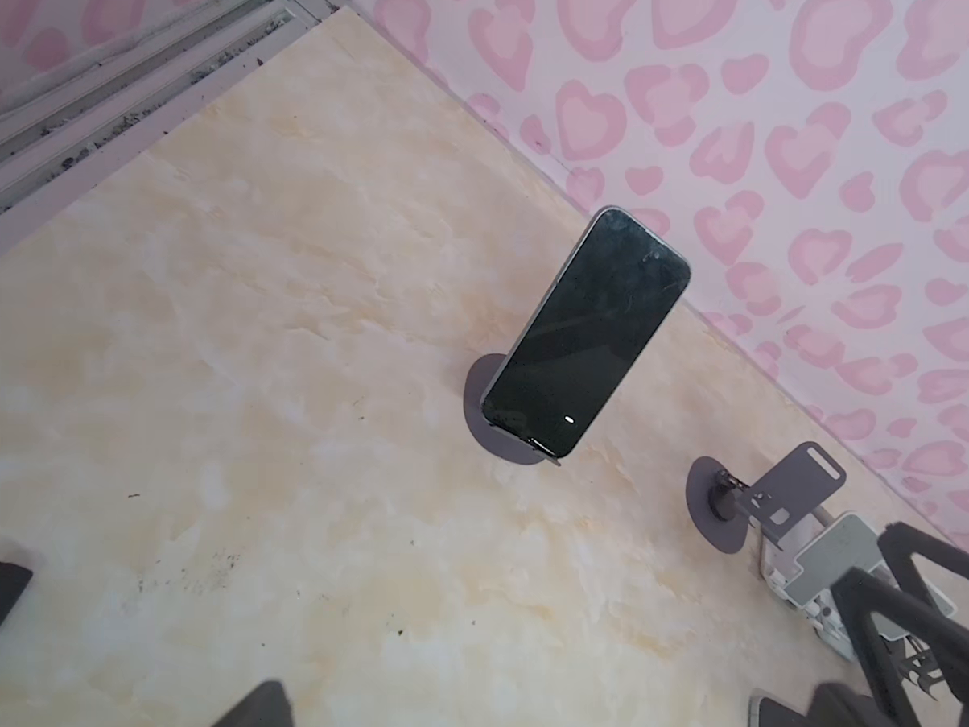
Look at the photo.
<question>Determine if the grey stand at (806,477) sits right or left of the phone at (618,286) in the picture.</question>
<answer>right</answer>
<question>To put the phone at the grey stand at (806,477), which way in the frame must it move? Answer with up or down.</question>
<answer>down</answer>
